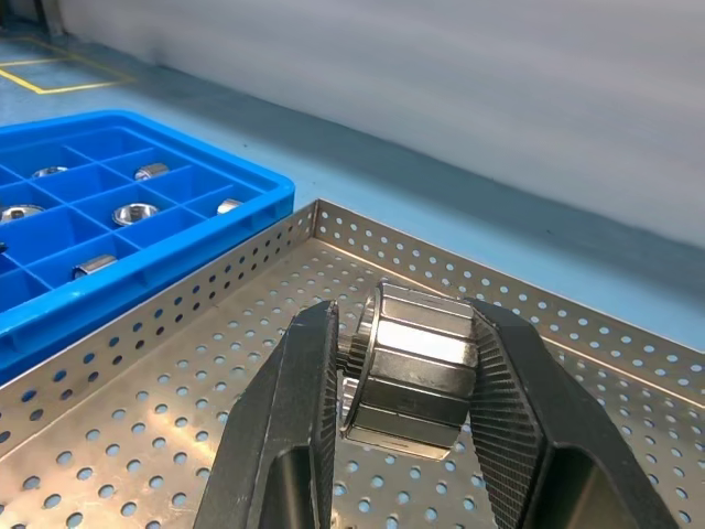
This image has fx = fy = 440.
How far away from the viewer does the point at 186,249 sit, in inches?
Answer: Estimated at 11.2 in.
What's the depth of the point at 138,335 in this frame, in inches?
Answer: About 10.2 in.
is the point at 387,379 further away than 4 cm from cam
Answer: yep
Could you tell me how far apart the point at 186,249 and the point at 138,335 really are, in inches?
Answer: Somewhere around 2.4 in.
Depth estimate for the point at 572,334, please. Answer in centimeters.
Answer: Estimated at 32.5 cm.
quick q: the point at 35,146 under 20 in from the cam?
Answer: yep
